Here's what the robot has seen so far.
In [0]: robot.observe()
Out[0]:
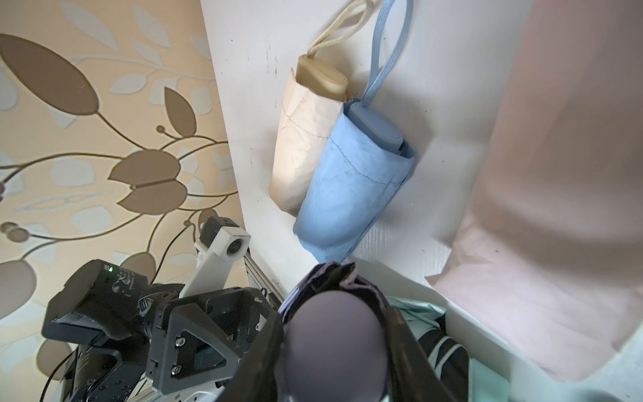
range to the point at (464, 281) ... 117 millimetres
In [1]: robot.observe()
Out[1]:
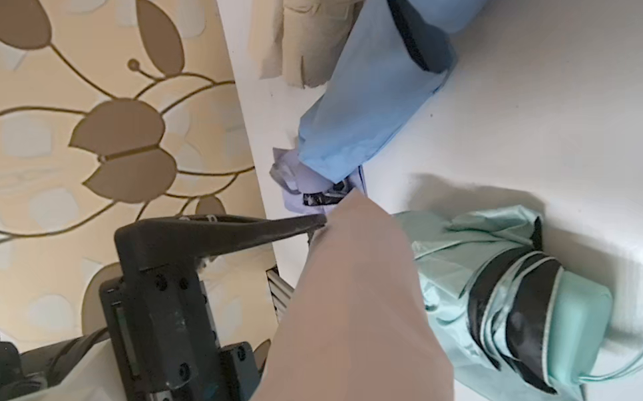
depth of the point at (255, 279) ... 866 millimetres
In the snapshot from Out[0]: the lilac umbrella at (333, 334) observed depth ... 80 millimetres
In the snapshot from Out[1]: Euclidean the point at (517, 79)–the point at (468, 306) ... 120 millimetres
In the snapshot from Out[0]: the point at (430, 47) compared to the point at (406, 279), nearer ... The point at (430, 47)
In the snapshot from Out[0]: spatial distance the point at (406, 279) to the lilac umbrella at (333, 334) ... 145 millimetres
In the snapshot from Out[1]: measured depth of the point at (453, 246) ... 277 millimetres
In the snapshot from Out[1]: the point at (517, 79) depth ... 243 millimetres
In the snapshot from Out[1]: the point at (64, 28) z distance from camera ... 678 millimetres
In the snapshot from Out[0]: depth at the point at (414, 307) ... 198 millimetres
